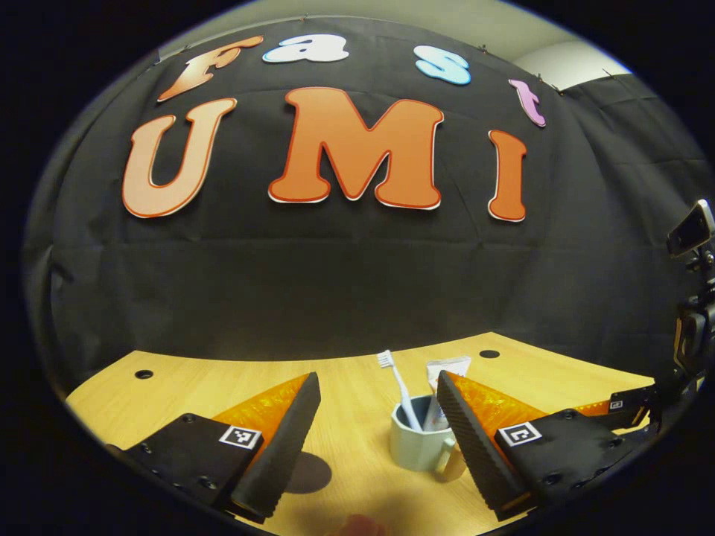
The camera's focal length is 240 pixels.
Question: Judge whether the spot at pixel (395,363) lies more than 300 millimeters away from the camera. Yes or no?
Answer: yes

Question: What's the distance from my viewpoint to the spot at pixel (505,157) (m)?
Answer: I'd say 0.547 meters.

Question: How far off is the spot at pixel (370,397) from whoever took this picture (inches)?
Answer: It's roughly 15.8 inches from the lens.

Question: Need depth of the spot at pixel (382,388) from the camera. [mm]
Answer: I'd estimate 437 millimeters.

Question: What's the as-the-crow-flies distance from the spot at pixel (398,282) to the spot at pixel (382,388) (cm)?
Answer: Approximately 27.8 centimeters.

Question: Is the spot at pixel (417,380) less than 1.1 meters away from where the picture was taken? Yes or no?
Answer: yes

